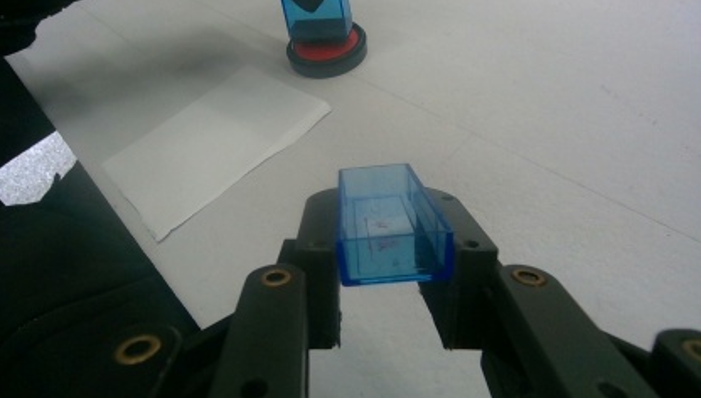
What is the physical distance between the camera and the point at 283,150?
0.26 meters

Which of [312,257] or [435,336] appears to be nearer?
[312,257]

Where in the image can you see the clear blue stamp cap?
[391,225]

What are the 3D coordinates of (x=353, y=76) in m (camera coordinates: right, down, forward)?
(0.002, -0.098, 0.294)

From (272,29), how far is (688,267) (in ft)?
1.18

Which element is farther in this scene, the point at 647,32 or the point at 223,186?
the point at 647,32

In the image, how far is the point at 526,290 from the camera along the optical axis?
0.07 m

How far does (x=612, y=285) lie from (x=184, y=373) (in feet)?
0.62

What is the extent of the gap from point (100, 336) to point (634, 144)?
0.32 m

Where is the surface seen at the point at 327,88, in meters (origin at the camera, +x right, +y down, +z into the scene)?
(-0.018, -0.088, 0.291)

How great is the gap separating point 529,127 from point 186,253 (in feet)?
0.76

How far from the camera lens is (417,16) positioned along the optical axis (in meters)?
0.33

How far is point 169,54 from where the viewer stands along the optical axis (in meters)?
0.36

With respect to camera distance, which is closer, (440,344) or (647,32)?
(440,344)

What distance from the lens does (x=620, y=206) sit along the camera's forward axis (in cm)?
19.6

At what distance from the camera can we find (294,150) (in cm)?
25.6

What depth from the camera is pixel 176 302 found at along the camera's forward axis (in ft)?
0.68

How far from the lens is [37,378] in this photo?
0.598 feet
